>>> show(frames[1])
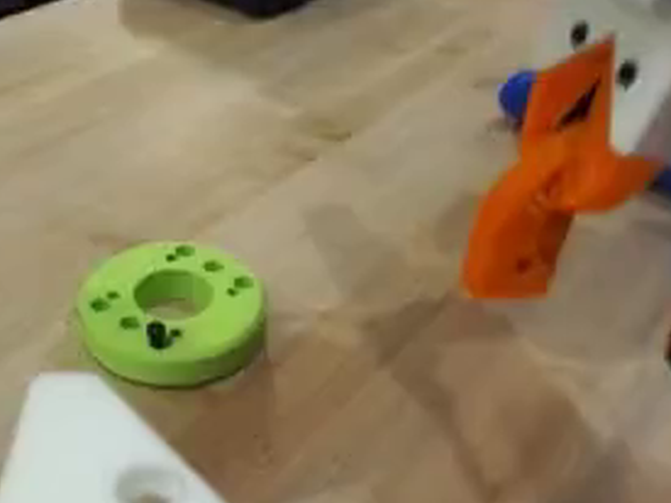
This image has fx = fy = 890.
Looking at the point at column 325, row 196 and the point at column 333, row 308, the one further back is the point at column 325, row 196.
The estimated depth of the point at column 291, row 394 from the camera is 15.8 inches.
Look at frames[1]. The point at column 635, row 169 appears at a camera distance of 14.2 inches.
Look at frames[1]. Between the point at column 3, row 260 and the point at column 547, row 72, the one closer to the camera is the point at column 547, row 72.
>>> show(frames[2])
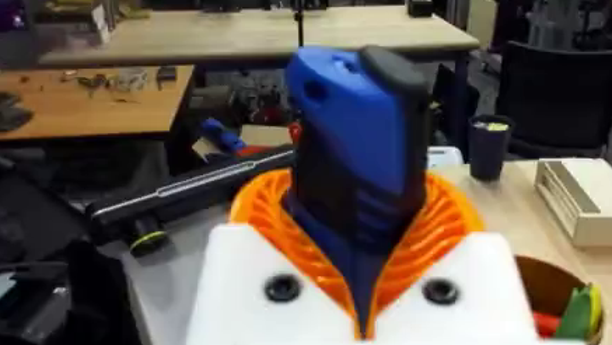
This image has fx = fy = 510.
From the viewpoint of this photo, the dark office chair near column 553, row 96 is 70.9 inches away.
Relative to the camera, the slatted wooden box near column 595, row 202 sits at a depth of 30.0 inches.
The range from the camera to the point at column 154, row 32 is 109.8 inches.
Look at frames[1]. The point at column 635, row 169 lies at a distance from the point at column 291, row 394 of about 6.8 inches.
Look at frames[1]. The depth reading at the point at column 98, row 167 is 21.3 inches.
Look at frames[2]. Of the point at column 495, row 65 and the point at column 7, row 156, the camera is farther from the point at column 495, row 65.
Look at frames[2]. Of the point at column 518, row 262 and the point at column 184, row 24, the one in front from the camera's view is the point at column 518, row 262.
